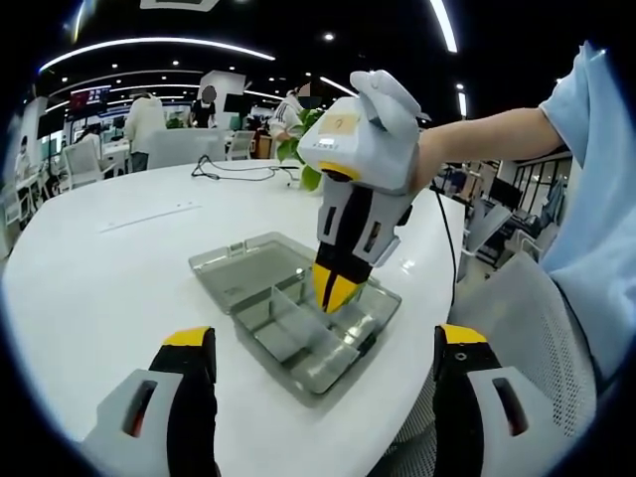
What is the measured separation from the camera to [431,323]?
0.264 meters

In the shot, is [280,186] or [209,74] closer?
[280,186]

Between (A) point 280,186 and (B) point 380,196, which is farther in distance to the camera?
(A) point 280,186

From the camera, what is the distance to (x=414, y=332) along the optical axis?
246 mm

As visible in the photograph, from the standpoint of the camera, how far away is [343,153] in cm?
10.8

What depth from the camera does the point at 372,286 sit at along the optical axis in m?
0.255

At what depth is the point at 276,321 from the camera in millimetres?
227

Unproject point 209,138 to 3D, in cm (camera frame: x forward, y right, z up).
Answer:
(97.6, -64.9, 56.3)

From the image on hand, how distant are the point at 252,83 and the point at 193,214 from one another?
5886 mm

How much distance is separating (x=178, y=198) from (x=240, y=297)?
1.479 feet

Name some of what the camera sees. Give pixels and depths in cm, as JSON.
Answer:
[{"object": "box", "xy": [248, 265], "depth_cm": 27.2}]

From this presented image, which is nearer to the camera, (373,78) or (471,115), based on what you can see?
(373,78)

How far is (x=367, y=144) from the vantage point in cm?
10.6

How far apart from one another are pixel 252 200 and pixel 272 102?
18.454ft

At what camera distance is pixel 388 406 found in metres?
0.149

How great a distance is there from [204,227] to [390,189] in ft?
1.236

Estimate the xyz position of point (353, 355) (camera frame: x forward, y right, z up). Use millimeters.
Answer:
(154, 25, -98)

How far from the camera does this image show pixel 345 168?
0.117 m
